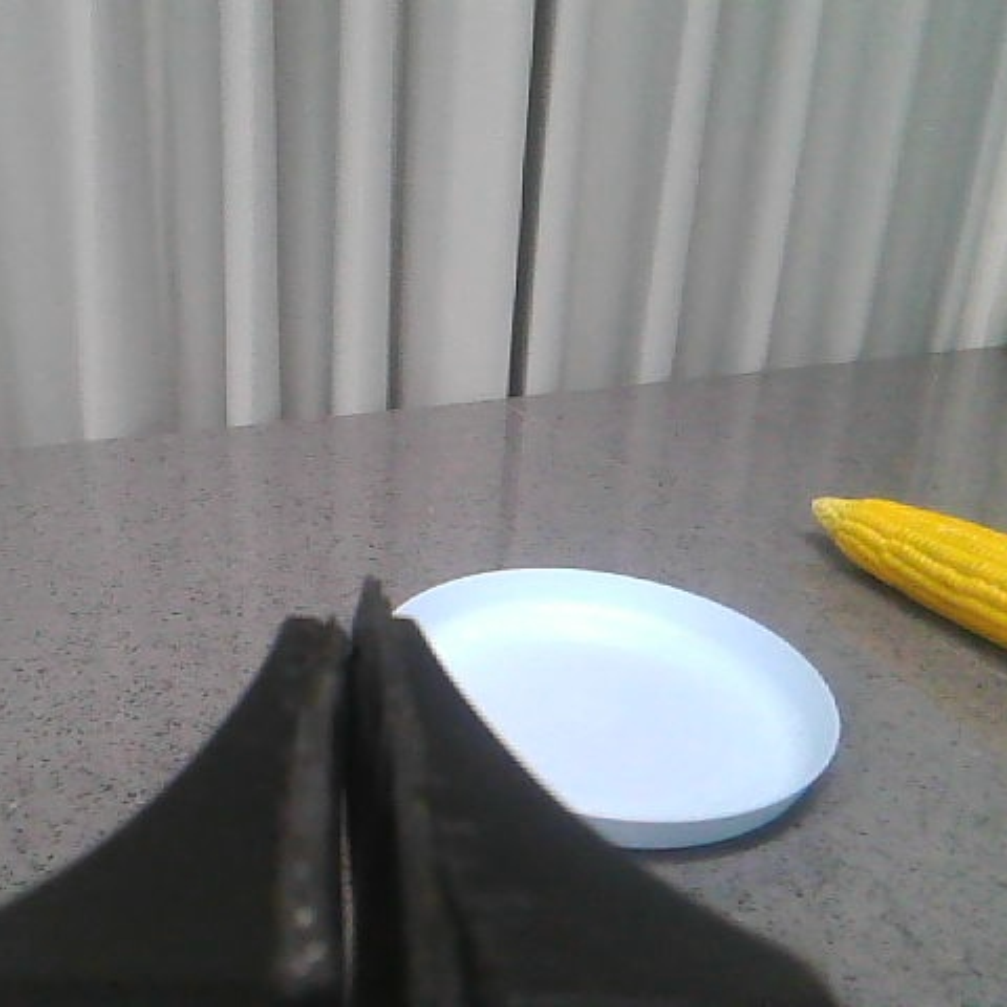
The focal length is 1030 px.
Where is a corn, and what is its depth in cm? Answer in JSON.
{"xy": [961, 567], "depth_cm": 48.7}
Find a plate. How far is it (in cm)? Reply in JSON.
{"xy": [661, 712], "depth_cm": 42.4}
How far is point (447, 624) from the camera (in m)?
0.47
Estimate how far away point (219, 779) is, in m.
0.08
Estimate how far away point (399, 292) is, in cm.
83.6
